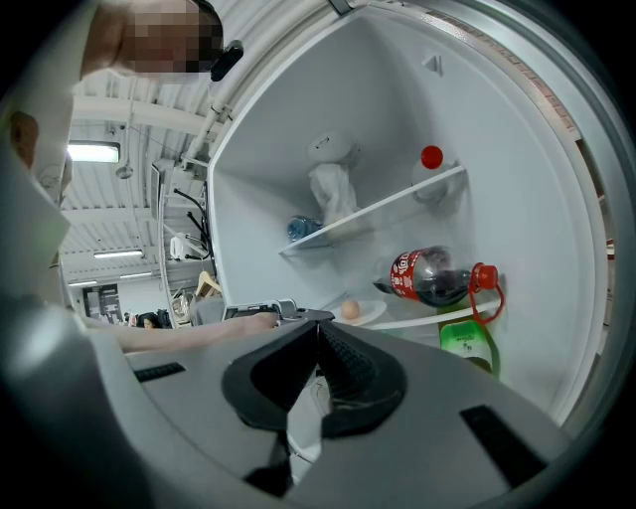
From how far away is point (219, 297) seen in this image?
1.771 ft

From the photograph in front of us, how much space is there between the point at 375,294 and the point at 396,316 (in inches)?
4.22

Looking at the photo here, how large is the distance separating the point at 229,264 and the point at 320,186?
290 millimetres

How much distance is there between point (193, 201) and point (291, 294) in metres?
0.698

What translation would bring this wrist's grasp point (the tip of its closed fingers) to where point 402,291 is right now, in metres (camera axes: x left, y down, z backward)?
(-0.165, 0.023, -0.149)

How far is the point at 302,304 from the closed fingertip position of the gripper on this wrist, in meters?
0.295

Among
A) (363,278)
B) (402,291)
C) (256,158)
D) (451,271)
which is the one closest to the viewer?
(451,271)

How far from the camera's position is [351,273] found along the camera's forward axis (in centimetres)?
55.4

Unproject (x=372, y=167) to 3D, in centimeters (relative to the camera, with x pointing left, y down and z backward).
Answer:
(-18.0, -28.2, -45.2)

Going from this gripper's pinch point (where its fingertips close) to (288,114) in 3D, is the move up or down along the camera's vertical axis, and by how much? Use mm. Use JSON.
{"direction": "up", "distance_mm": 310}

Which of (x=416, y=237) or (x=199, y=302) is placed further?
(x=199, y=302)

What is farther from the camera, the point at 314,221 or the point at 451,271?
the point at 314,221

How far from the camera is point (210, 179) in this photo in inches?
11.37

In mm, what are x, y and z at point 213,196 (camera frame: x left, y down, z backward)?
(231, -120, -278)

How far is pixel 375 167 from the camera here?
0.453m

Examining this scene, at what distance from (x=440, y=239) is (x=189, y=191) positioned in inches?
98.69

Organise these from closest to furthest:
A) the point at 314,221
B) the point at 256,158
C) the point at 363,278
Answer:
1. the point at 256,158
2. the point at 314,221
3. the point at 363,278

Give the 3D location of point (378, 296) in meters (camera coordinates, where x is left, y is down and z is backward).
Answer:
(-0.209, 0.161, -0.497)

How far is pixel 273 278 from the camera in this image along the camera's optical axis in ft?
1.124

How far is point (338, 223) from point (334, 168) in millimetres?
179

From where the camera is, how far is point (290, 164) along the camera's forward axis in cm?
36.0

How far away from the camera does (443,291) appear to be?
0.187 metres

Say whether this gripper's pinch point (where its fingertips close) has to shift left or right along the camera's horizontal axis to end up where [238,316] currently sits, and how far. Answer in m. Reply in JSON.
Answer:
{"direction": "left", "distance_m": 0.108}

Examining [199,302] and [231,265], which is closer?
[231,265]

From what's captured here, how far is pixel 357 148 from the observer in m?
0.352

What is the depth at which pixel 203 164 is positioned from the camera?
49.95 inches

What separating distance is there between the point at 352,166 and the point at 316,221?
20.6 centimetres
